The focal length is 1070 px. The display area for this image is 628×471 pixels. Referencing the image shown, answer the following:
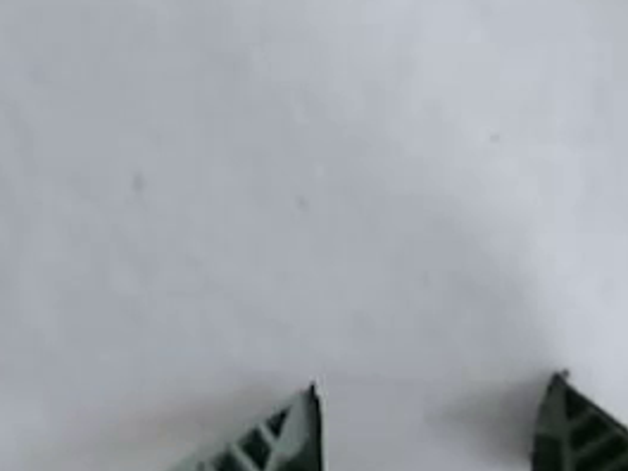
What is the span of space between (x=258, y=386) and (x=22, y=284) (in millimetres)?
30

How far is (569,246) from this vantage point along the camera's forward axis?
0.395 ft

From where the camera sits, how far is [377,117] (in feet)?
0.394

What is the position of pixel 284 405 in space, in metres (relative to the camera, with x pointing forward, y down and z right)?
(0.121, 0.019, -0.003)

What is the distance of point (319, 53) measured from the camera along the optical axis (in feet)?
0.393

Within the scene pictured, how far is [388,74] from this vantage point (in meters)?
0.119

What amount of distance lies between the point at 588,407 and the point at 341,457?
1.36 inches

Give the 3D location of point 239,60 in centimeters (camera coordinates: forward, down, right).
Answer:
(12.1, -2.0, -0.8)

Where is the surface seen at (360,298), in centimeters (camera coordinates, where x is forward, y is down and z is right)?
(12.4, 0.7, 0.5)

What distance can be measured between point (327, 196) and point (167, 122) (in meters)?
0.020

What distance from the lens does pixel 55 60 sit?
12.3cm

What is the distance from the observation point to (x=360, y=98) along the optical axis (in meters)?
0.120

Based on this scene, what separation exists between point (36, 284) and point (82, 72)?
2.5 cm

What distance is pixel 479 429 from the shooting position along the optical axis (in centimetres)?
12.5

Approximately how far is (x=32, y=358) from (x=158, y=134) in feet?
0.101

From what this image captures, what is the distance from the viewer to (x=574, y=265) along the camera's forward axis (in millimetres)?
121

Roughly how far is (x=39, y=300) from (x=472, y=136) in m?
0.054

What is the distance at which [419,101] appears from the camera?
0.119 m
